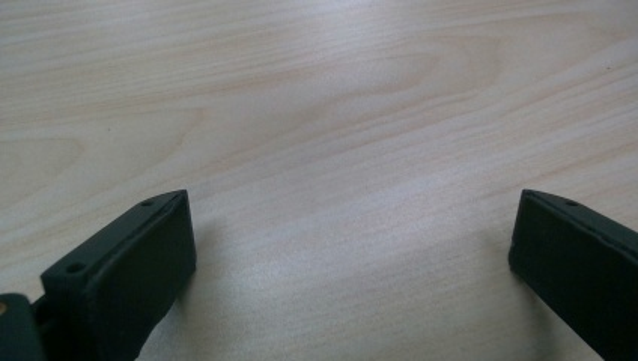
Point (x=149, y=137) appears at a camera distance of 11.6 cm.
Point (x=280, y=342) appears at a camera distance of 8.7 cm.
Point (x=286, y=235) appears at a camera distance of 10.1 cm.
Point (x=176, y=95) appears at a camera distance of 12.5 cm.
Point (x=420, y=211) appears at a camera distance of 10.4 cm.
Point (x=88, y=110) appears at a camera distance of 12.1 cm.
